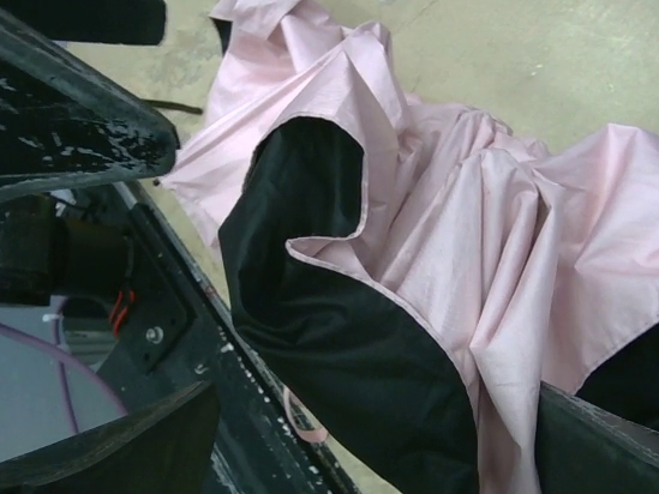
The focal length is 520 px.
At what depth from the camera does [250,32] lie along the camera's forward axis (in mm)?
350

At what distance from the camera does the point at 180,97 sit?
467 millimetres

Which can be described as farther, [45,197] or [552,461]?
[45,197]

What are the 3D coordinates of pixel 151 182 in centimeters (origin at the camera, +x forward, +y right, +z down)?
(47.5, -15.6, -5.6)

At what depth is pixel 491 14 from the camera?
0.314 m

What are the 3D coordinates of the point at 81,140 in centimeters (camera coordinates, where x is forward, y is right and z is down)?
(10.5, -4.8, -2.1)

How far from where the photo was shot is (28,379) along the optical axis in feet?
1.736

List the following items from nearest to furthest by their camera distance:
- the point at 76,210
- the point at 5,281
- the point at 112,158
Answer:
the point at 112,158 < the point at 5,281 < the point at 76,210

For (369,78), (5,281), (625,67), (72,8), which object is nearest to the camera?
(72,8)

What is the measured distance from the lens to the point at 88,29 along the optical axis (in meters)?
0.146

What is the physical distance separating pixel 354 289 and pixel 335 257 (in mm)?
11

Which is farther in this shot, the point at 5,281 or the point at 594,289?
the point at 5,281

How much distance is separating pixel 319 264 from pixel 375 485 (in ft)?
0.743

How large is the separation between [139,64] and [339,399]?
46.1 cm

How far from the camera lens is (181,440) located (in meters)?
0.118

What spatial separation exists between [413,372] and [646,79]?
22.6cm

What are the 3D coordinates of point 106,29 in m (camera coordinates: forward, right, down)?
(0.147, -0.060, -0.059)

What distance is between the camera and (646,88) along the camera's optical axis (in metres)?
0.259

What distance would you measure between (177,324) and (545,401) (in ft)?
1.133

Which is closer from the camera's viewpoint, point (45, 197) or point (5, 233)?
point (5, 233)

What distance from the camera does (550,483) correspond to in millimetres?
116

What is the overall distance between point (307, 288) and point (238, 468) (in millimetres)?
274

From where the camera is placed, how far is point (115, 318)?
0.456 metres
